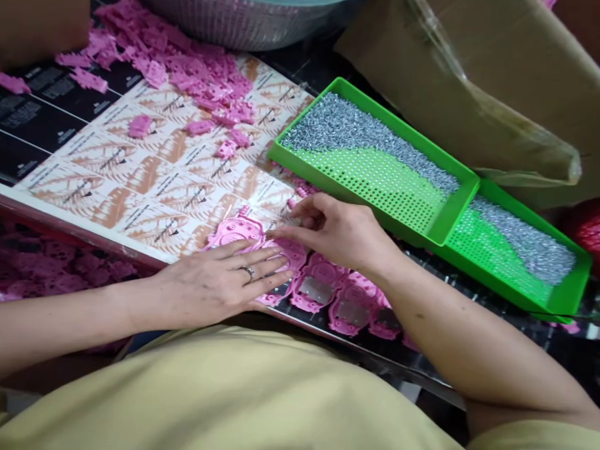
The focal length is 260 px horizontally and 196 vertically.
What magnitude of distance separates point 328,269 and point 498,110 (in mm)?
289

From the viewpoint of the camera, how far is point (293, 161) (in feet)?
1.003

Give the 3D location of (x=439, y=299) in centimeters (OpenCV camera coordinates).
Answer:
(10.9, 7.9, 22.4)

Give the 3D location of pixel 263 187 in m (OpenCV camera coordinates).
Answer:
(-0.042, -0.053, 0.297)

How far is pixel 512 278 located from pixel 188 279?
0.446m

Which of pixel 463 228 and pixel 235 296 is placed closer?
pixel 235 296

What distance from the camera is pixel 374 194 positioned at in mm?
348

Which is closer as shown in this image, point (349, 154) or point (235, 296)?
point (235, 296)

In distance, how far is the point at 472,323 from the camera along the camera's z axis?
0.726 feet

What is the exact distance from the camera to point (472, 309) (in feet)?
0.748

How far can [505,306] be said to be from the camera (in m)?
0.416

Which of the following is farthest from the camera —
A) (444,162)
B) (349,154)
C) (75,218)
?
(444,162)

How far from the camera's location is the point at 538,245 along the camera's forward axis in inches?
17.63

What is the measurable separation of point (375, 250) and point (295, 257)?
0.086 metres

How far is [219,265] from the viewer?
212mm

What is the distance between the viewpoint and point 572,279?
1.501ft

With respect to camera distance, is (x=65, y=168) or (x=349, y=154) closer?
(x=65, y=168)

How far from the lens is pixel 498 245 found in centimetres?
42.5

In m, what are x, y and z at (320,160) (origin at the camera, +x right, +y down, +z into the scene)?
(0.020, -0.096, 0.329)

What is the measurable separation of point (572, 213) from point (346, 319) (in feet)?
1.518

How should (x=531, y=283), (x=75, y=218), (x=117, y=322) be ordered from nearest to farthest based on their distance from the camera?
(x=117, y=322)
(x=75, y=218)
(x=531, y=283)

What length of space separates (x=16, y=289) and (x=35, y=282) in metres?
0.036

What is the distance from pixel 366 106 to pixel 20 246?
0.728 m
